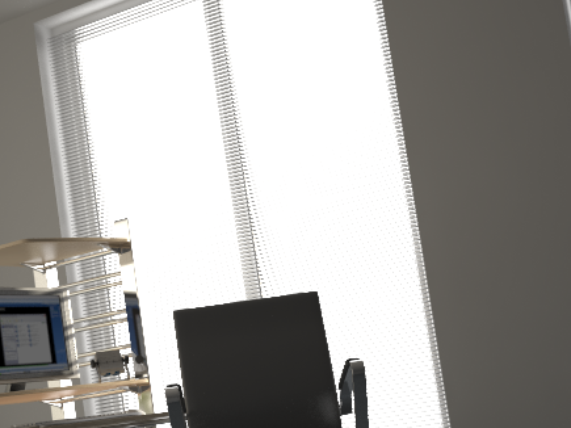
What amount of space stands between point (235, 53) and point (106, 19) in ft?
2.76

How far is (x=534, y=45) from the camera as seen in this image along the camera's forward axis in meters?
4.94

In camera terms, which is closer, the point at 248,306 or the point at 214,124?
the point at 248,306

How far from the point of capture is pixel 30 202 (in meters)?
6.27

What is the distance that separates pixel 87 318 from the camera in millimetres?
4968

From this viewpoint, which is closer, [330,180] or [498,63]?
[498,63]

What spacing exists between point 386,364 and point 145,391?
3.97 feet

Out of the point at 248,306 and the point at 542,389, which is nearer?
the point at 248,306

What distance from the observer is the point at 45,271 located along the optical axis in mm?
5065

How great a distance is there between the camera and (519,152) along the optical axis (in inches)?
194

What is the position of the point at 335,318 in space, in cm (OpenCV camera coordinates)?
(24, 50, 552)

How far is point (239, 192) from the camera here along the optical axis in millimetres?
5690

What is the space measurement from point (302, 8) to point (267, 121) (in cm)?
55

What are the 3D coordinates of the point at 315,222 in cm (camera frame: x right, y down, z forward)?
(15, 4, 561)

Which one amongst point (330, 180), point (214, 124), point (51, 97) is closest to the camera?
point (330, 180)

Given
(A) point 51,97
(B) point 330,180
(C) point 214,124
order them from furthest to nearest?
(A) point 51,97 > (C) point 214,124 > (B) point 330,180

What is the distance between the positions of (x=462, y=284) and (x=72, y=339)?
1.67 metres

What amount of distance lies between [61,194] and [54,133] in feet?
1.11

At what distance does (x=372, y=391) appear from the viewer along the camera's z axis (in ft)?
17.2

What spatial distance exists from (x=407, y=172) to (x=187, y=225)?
126 centimetres

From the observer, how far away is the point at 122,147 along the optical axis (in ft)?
20.4

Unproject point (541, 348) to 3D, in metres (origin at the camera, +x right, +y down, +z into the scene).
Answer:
(1.07, 0.56, 4.81)

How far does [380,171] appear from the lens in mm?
5459
